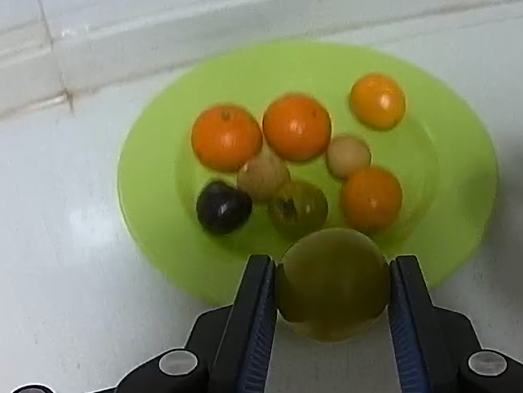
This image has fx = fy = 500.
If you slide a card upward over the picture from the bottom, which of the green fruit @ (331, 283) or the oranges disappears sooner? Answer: the green fruit
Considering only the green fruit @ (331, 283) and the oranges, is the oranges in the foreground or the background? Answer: the background
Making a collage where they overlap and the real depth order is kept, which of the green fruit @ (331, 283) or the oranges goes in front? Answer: the green fruit
